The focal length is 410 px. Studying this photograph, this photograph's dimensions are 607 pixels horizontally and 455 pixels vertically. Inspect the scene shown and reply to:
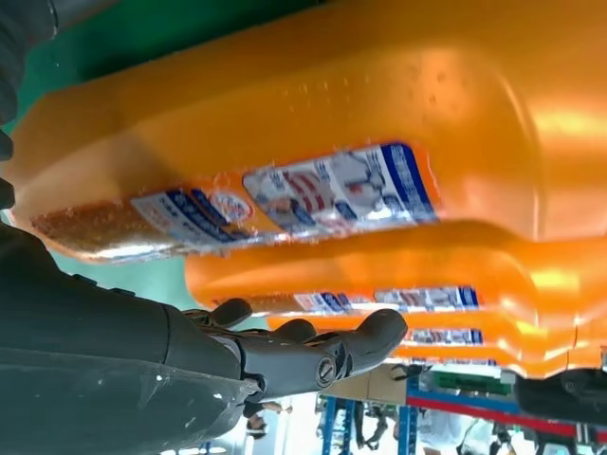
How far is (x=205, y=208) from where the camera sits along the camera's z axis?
0.453 feet

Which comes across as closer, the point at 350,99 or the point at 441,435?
the point at 350,99

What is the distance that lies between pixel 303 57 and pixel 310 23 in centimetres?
1.3

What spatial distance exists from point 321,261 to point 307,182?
0.097 metres

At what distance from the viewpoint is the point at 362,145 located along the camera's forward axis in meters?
0.111

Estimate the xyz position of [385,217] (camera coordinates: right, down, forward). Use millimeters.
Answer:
(26, -3, 129)

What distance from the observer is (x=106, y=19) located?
0.145 m

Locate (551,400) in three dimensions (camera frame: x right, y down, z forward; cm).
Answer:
(46.2, 32.3, 76.1)

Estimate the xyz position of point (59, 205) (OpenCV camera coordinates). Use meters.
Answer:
(-0.093, -0.009, 0.153)

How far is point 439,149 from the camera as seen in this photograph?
10.8 cm

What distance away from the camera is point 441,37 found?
0.311 ft

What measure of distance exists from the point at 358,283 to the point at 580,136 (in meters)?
0.134

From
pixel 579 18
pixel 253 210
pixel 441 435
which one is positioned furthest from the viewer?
pixel 441 435

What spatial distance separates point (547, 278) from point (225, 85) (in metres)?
0.158

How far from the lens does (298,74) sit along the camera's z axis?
0.107 m

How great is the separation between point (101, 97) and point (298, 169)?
0.078 m

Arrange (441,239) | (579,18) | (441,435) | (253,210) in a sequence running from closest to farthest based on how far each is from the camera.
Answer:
1. (579,18)
2. (253,210)
3. (441,239)
4. (441,435)

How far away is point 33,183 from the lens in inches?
5.95

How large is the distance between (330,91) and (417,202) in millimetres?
42

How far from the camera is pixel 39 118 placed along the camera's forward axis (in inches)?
6.01

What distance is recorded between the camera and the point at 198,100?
11.9cm

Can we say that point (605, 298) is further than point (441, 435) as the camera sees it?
No

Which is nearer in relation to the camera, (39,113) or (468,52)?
(468,52)
